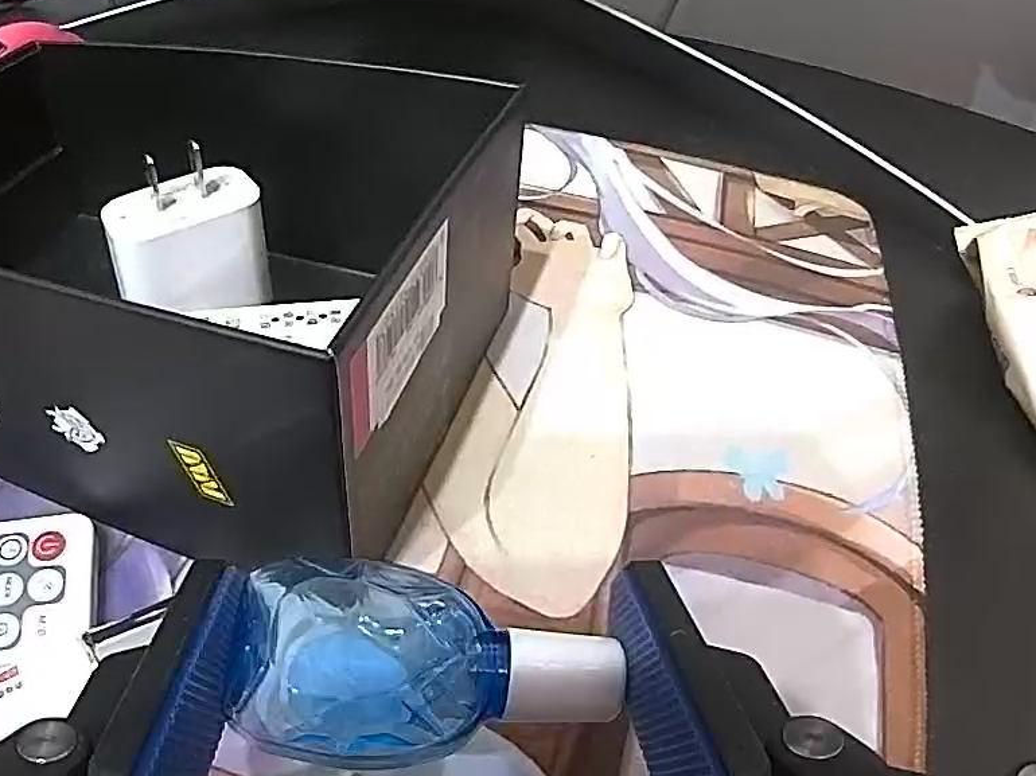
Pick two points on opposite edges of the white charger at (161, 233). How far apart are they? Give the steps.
Actual size ≈ 4.2 cm
Endpoints: (105, 241), (263, 220)
Apparent size = √((263 - 105)² + (241 - 220)²) = 159 px
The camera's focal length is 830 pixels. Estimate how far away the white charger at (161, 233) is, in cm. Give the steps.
Depth = focal length · actual size / apparent size = 830 · 4.2 / 159 = 21.9 cm
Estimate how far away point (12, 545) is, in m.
0.17
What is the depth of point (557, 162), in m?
0.32
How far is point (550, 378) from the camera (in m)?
0.23
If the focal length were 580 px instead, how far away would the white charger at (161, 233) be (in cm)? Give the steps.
Depth = focal length · actual size / apparent size = 580 · 4.2 / 159 = 15.3 cm
